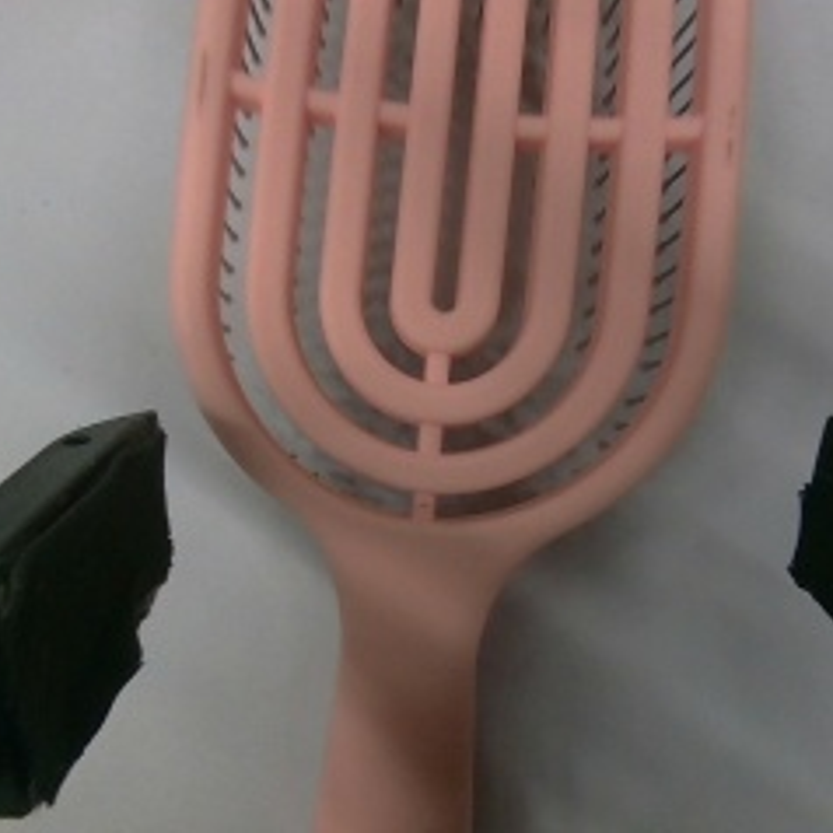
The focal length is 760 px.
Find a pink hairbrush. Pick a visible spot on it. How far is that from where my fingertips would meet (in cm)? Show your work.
Where the fingertips would meet: at (465, 456), depth ≈ 11.2 cm
Pink hairbrush: at (453, 232), depth ≈ 10.7 cm
Forward = object depth - fingertip depth = 10.7 - 11.2 = -0.5 cm
Right of the fingertips ≈ -0.2 cm
Down from the fingertips ≈ -3.2 cm
Total distance = √(forward² + right² + down²) = √((-0.5)² + (-0.2)² + (-3.2)²) = 3.2 cm
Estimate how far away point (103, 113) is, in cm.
13.6
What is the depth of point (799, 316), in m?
0.131
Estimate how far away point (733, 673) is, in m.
0.129
